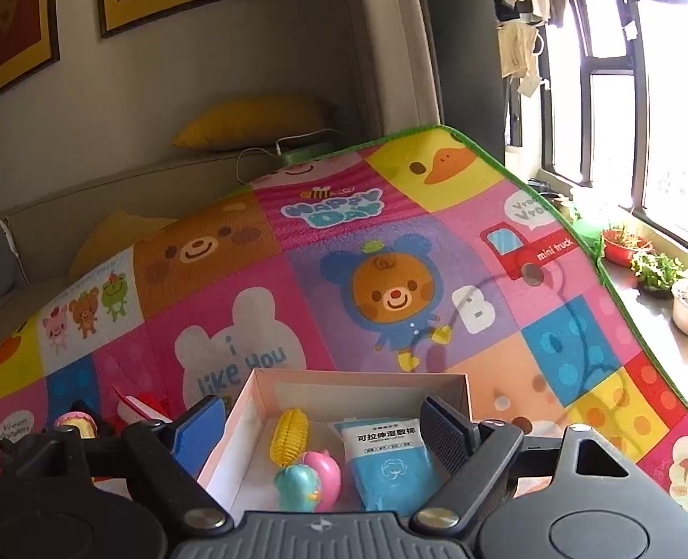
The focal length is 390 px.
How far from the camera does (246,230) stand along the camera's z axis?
492mm

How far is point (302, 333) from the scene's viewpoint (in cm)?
41.1

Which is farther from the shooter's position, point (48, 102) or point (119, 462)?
point (48, 102)

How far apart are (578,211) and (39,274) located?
2.694 metres

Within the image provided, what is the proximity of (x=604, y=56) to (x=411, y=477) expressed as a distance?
306.5 centimetres

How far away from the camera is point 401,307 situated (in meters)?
0.408

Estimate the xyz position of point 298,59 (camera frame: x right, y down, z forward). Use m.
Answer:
(-0.128, -0.680, 1.077)

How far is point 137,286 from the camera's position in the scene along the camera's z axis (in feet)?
1.511

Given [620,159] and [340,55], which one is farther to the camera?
[620,159]

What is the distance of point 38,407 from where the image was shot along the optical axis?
401mm

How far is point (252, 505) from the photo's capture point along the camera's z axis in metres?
0.281

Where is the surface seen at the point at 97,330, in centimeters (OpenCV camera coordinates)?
(-32.3, 6.3, 44.5)

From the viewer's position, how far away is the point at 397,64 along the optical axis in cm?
57.0

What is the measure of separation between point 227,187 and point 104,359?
68.6cm

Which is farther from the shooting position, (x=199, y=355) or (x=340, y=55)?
(x=340, y=55)

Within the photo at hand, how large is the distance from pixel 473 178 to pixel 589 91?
2771mm

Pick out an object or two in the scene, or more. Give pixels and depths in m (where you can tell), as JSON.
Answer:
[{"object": "blue wipes packet", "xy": [392, 463], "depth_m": 0.273}, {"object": "pink-and-teal pig toy", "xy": [310, 484]}, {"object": "box", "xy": [358, 381], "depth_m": 0.339}, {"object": "yellow corn toy", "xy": [290, 436], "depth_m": 0.326}]

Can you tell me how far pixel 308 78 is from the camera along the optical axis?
3.614 feet
